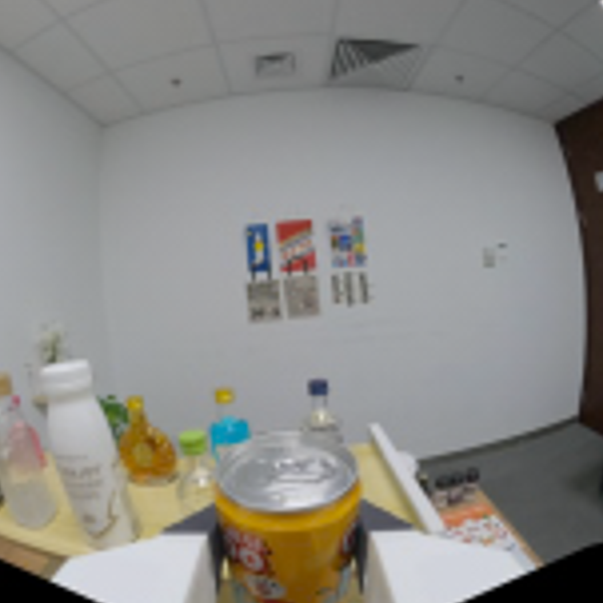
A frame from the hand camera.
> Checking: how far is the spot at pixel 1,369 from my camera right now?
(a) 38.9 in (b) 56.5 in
(a) 38.9 in
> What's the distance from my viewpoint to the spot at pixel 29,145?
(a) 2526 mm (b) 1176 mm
(b) 1176 mm
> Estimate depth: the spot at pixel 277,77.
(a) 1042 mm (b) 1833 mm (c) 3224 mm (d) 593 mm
(b) 1833 mm
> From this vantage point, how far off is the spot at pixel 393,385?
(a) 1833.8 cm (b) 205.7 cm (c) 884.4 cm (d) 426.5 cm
(b) 205.7 cm
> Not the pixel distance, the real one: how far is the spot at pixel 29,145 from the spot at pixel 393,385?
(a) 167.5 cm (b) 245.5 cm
(b) 245.5 cm
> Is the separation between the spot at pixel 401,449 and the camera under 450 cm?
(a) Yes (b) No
(a) Yes
